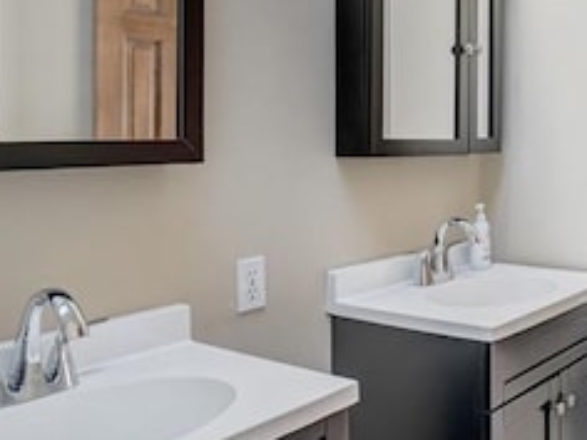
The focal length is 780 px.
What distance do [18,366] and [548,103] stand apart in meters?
1.60

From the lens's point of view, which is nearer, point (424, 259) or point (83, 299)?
point (83, 299)

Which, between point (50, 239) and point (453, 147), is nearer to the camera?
point (50, 239)

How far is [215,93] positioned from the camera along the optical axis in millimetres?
1774

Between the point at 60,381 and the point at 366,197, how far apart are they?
940 millimetres

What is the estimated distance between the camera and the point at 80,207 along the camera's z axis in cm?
160

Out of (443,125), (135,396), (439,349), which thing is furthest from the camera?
(443,125)

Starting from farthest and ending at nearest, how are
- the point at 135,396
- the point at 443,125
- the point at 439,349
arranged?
1. the point at 443,125
2. the point at 439,349
3. the point at 135,396

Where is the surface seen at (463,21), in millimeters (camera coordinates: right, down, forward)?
(499, -589, 2215)

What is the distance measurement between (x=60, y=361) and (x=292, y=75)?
2.72ft

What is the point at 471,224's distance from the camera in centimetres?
233

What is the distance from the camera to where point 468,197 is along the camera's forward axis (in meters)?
2.48

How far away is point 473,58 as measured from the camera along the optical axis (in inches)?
88.9

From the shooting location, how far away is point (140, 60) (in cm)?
156

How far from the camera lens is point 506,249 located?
2.46 m

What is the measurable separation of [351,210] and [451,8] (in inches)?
26.1

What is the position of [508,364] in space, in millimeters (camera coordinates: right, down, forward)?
(494, 333, 1750)

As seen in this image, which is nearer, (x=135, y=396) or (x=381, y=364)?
(x=135, y=396)

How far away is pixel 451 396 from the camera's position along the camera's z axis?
1.77 m

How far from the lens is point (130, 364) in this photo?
162 cm

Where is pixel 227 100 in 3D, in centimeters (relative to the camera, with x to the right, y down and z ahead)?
(-13, -27, 180)

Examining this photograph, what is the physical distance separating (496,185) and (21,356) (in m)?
1.54

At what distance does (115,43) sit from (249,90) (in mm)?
380
